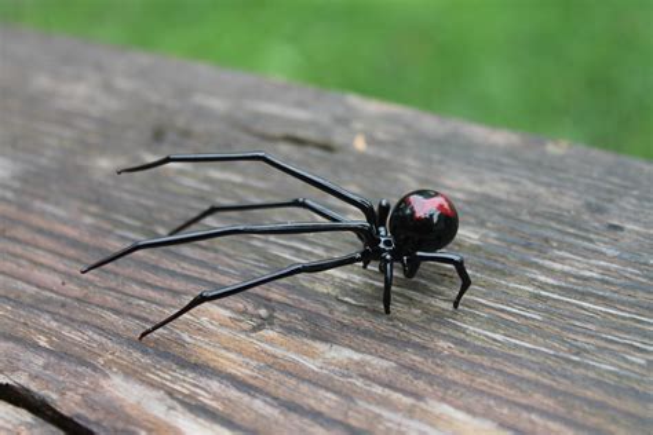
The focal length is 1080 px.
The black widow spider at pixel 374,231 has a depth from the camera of 18.9 cm.
